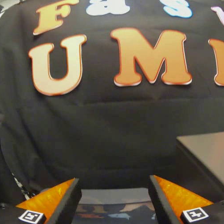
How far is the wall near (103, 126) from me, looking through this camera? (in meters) approximately 0.664 meters
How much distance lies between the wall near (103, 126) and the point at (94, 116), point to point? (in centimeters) approximately 6.5 centimeters
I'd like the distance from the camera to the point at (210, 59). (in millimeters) approximately 573 millimeters
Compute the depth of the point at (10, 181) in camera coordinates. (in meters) approximately 0.604 meters
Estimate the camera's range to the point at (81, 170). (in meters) approximately 0.722 meters
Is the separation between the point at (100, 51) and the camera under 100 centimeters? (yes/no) yes
